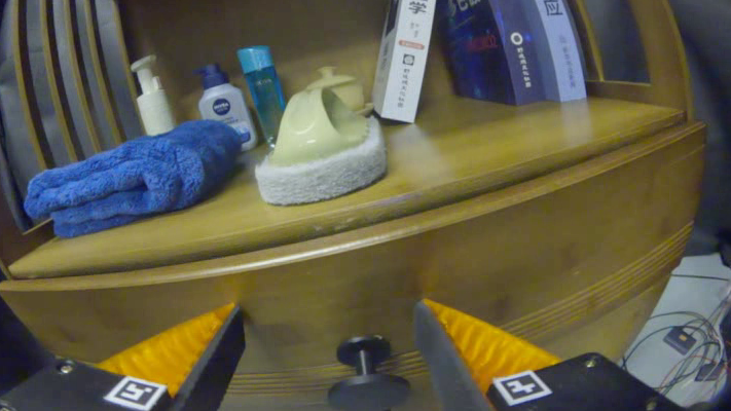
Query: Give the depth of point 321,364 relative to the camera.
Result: About 16 cm.
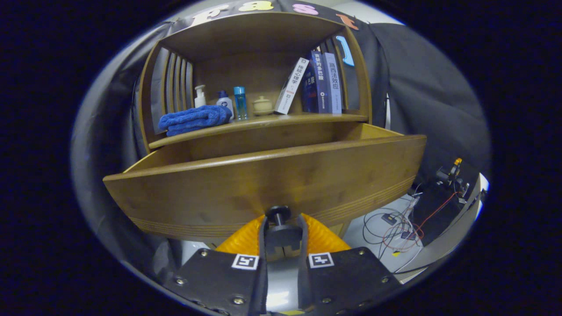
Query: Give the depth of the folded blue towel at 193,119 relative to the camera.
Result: About 26 cm.
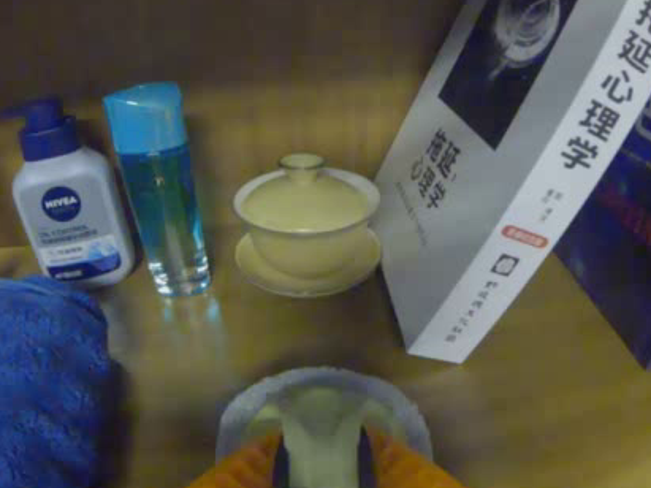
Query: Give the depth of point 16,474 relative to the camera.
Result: About 14 cm.
